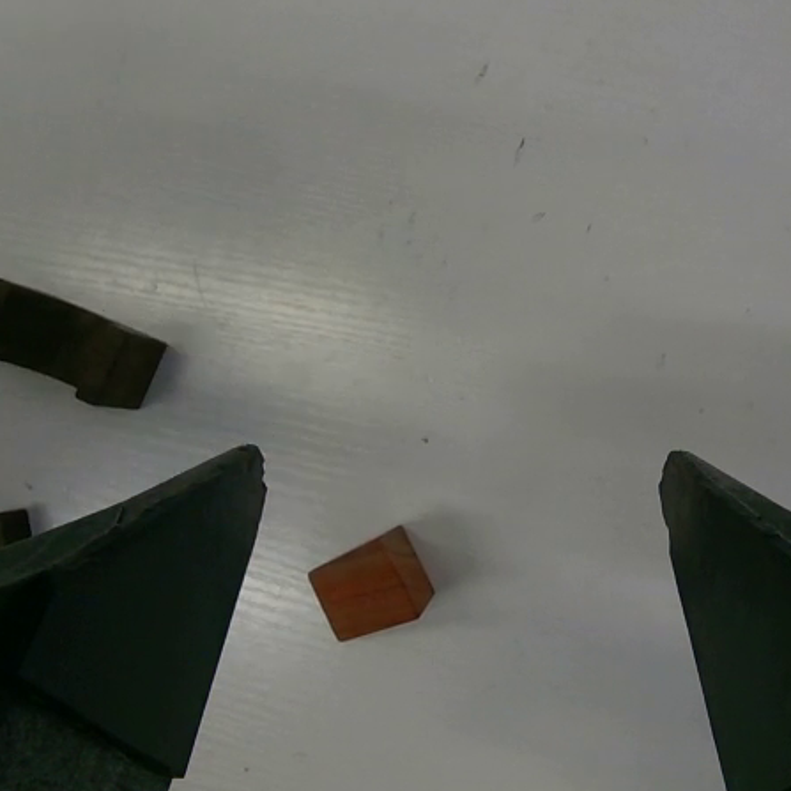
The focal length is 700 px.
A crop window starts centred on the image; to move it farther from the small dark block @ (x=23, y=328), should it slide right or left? right
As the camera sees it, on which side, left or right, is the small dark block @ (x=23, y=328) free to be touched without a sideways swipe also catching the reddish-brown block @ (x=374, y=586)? left
